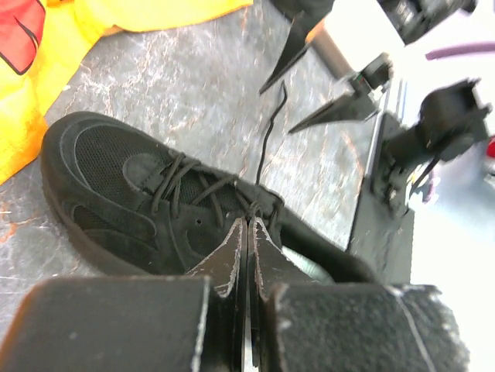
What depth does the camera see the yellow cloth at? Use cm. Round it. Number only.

26

